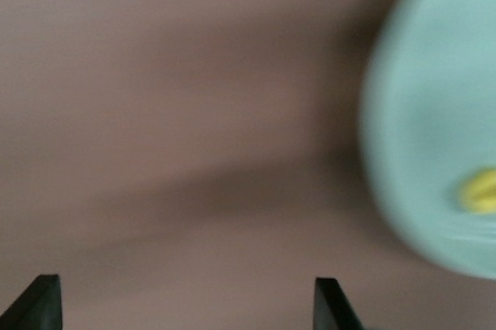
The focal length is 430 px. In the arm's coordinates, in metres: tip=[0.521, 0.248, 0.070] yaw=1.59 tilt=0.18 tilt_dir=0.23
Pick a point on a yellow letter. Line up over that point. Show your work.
Yellow letter: at (487, 190)
Going straight down, the gripper lands at: (193, 200)
Gap right in the picture ≈ 0.160 m
Gap up in the picture ≈ 0.005 m
Picture right, in the arm's axes = (cos(yaw), sin(yaw)) = (cos(1.59), sin(1.59)) = (-0.019, 1.000)
Picture up, in the arm's axes = (-sin(yaw), cos(yaw)) = (-1.000, -0.019)
Move = gap right × picture right + gap up × picture up = 0.160 × (-0.019, 1.000) + 0.005 × (-1.000, -0.019) = (-0.008, 0.160) m
New position = tip + move = (0.521, 0.248) + (-0.008, 0.160) = (0.513, 0.408) m
Length of the move = √((-0.008)² + 0.160²) = 0.160 m
Already lined up (within 0.02 m)? 0.160 ≥ 0.02, so no
